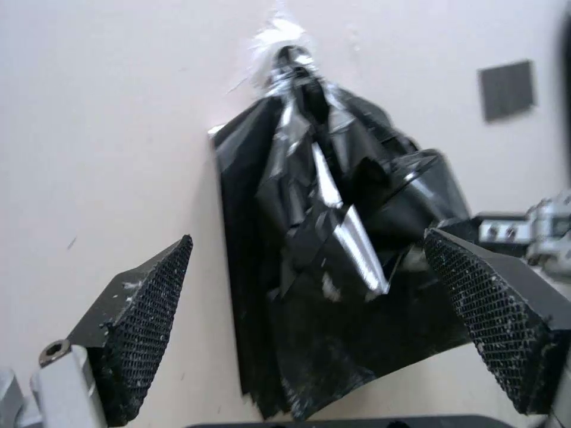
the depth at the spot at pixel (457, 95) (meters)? 0.465 meters
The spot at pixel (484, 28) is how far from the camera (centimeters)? 46.7 centimeters
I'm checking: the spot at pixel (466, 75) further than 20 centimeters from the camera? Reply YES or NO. YES
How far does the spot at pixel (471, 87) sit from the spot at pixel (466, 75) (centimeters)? 1.8 centimeters
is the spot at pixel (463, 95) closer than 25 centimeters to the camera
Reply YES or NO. NO
